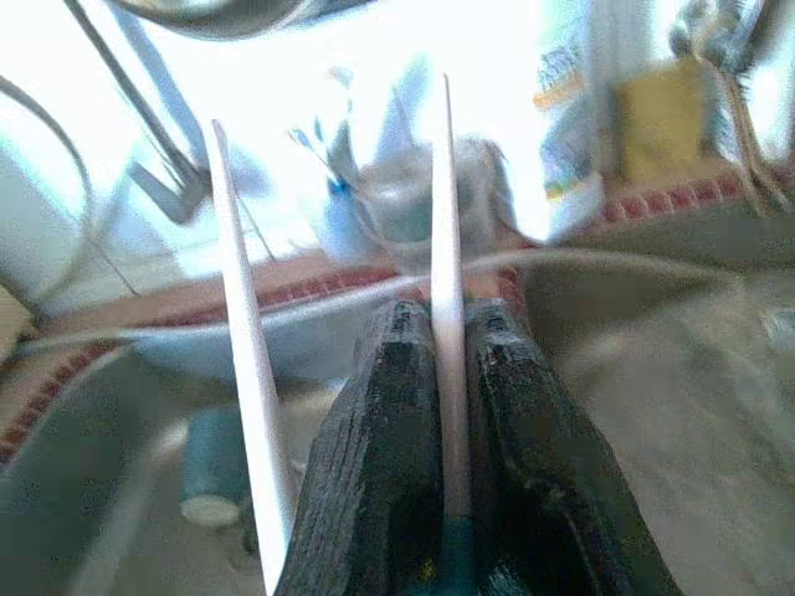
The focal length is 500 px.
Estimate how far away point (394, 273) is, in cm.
47.6
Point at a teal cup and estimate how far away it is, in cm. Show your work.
Location: (211, 466)
Edge pixels: (204, 409), (218, 527)
Span in the image = √((218 − 204)² + (527 − 409)²) = 119 px
True span ≈ 12.1 cm
Depth = focal length × true span / span in the image = 500 × 12.1 / 119 = 50.8 cm
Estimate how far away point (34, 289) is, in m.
0.591
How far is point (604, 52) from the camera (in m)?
0.425
